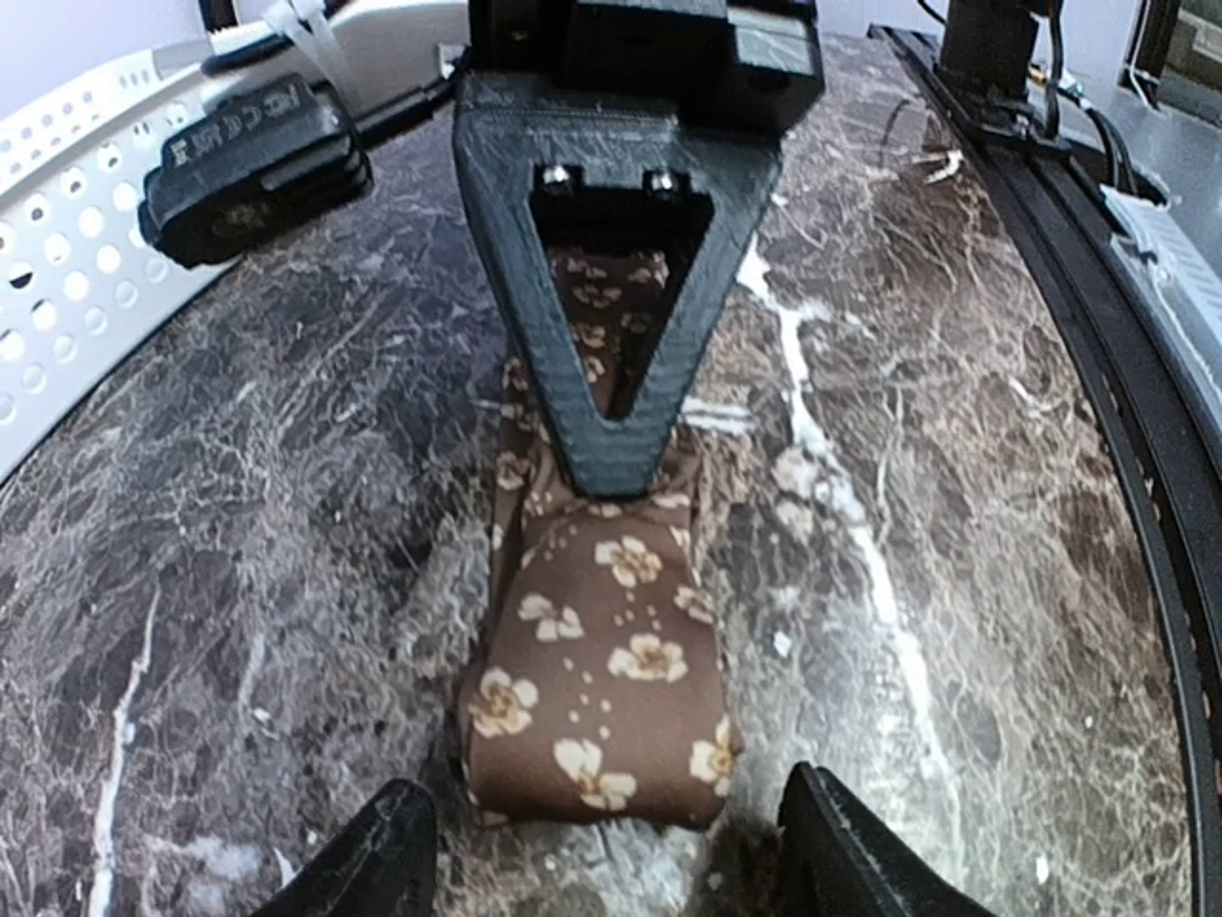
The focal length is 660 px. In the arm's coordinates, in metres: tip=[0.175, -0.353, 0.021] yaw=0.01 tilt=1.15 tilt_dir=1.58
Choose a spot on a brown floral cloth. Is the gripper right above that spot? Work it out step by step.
Brown floral cloth: pixel (592, 707)
Going straight down, the gripper lands at: (610, 808)
Error right in the picture ≈ -0.002 m
Error up in the picture ≈ 0.010 m
Picture right, in the arm's axes = (cos(yaw), sin(yaw)) = (cos(0.01), sin(0.01)) = (1.000, 0.010)
Picture up, in the arm's axes = (-sin(yaw), cos(yaw)) = (-0.010, 1.000)
Move = error right × picture right + error up × picture up = -0.002 × (1.000, 0.010) + 0.010 × (-0.010, 1.000) = (-0.002, 0.010) m
New position = tip + move = (0.175, -0.353) + (-0.002, 0.010) = (0.173, -0.343) m
Length of the move = √((-0.002)² + 0.010²) = 0.010 m
Lined up (within 0.02 m)? 0.010 < 0.02, so yes
